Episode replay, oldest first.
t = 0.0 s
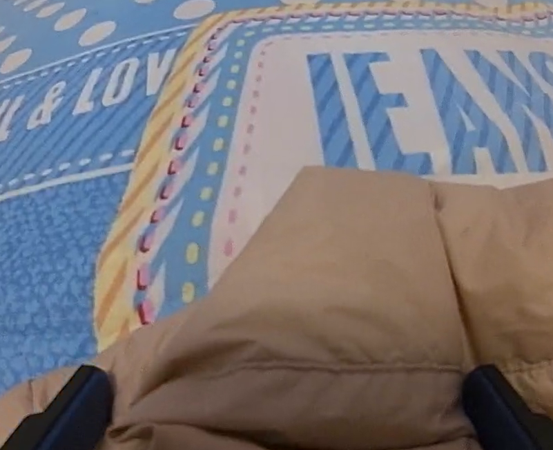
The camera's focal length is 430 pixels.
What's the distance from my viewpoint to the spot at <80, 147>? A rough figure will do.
195 mm.

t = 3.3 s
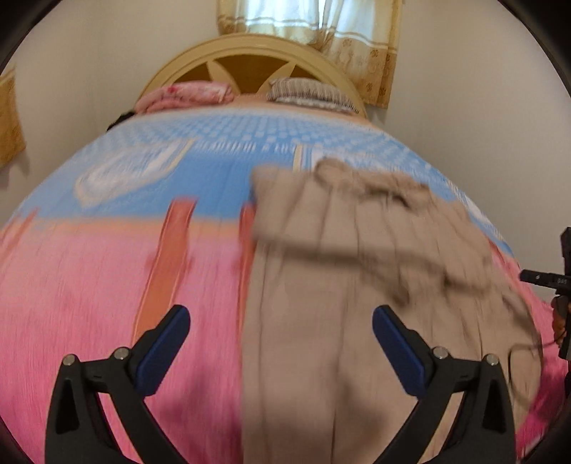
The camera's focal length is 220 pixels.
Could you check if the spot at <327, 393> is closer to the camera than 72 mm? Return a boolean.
False

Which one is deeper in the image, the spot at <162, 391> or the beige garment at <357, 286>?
The beige garment at <357, 286>.

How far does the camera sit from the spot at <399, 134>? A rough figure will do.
1686 mm.

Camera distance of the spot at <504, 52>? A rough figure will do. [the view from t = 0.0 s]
218 mm.

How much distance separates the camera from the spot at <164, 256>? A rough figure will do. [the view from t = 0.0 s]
153 mm.

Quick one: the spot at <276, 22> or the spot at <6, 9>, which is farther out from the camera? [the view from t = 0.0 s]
The spot at <6, 9>.

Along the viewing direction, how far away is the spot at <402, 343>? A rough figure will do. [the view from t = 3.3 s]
73 mm.

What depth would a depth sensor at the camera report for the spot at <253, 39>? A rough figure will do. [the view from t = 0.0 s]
235 mm.

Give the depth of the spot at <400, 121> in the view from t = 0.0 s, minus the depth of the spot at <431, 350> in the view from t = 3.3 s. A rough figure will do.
121 mm.

